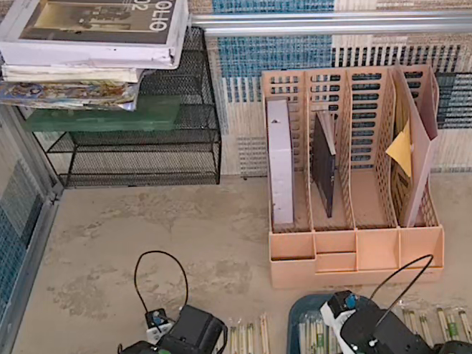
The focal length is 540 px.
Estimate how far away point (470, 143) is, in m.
1.22
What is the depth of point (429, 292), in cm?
103.6
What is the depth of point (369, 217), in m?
1.15
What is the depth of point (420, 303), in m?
1.02
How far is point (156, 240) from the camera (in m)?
1.15
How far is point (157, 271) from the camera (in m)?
1.08
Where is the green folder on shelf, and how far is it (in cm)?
(144, 118), 96.4 cm
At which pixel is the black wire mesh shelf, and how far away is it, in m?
(190, 155), 1.221 m
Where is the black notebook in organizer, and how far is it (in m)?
(321, 150), 1.039 m
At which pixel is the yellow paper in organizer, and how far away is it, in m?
(400, 150), 0.906 m
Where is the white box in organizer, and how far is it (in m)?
(278, 116), 1.048 m
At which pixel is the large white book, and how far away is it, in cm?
(105, 27), 85.0 cm
